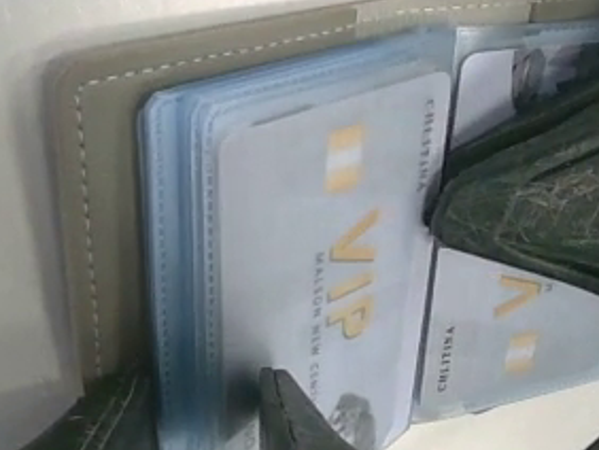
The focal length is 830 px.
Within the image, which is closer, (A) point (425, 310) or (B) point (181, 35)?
(B) point (181, 35)

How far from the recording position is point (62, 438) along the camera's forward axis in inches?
3.91

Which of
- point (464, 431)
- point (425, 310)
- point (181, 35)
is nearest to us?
point (181, 35)

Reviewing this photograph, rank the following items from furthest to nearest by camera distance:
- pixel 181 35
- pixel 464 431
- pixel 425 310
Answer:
pixel 464 431, pixel 425 310, pixel 181 35

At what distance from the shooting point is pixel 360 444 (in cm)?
18.2

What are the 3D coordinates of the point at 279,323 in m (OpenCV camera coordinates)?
(-0.004, 0.018, 0.149)

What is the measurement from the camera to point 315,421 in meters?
0.108

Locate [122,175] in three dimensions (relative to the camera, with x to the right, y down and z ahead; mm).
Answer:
(-28, -8, 132)

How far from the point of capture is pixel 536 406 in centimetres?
25.8

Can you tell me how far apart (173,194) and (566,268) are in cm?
7.9

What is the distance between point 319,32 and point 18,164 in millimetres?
58

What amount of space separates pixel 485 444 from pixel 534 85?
0.118m

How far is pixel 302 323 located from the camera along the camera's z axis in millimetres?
154

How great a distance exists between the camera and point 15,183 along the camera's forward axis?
12.1 centimetres

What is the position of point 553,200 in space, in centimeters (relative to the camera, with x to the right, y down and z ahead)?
(4.7, -0.4, 15.9)

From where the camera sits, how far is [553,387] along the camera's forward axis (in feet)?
0.722

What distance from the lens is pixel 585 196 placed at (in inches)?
6.26

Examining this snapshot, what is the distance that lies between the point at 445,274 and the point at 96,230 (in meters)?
0.078

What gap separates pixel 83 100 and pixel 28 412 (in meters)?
0.054

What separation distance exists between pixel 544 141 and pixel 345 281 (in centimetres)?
4.4

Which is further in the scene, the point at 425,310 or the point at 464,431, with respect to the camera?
the point at 464,431

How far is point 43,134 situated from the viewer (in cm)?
12.2

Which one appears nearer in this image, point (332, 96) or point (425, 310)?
point (332, 96)
